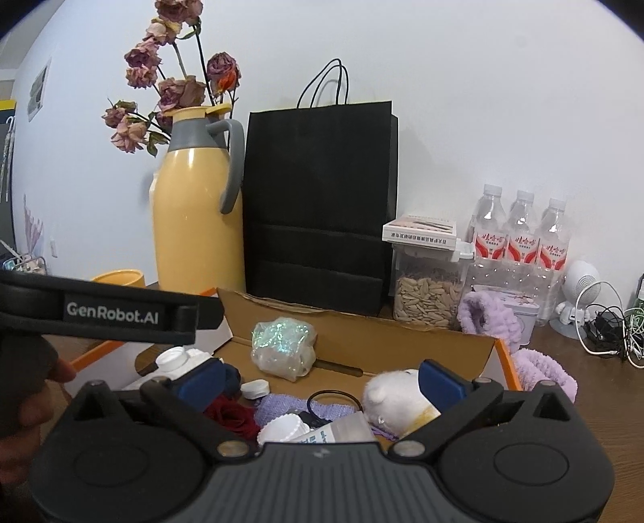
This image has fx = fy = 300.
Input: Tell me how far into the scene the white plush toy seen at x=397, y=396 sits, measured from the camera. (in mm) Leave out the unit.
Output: 220
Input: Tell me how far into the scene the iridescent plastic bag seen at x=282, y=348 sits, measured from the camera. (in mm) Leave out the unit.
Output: 285
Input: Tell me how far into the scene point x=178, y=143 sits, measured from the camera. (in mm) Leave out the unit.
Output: 352
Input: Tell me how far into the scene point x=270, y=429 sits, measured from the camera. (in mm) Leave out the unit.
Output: 207
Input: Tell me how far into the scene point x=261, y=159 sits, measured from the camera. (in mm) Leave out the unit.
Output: 477
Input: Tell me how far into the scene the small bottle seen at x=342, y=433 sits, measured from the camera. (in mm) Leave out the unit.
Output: 156
